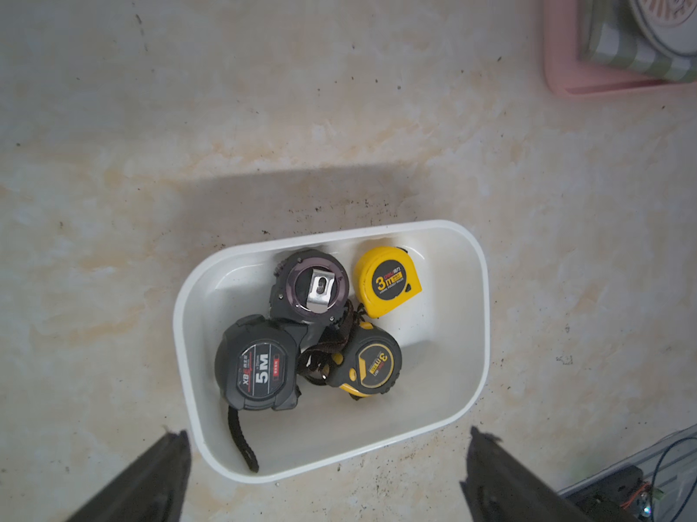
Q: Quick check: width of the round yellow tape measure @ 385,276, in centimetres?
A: I'd say 6 cm.
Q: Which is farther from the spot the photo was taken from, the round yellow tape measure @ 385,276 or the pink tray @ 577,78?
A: The pink tray, it's more distant.
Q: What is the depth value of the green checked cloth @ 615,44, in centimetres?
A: 29 cm, roughly.
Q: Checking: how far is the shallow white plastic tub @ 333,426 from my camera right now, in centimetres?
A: The shallow white plastic tub @ 333,426 sits about 24 cm away.
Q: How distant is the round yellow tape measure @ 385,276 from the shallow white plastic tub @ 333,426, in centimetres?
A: I get 13 cm.
